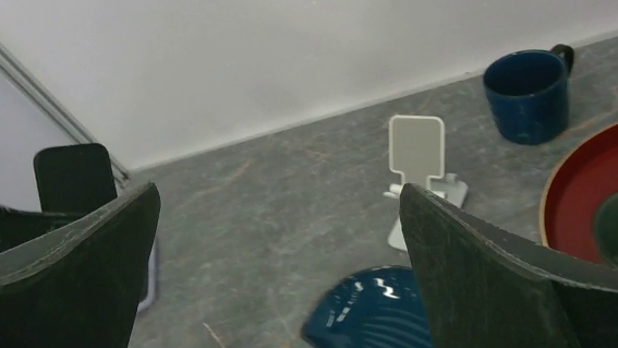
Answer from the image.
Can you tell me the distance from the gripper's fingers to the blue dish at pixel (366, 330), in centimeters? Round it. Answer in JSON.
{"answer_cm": 36}
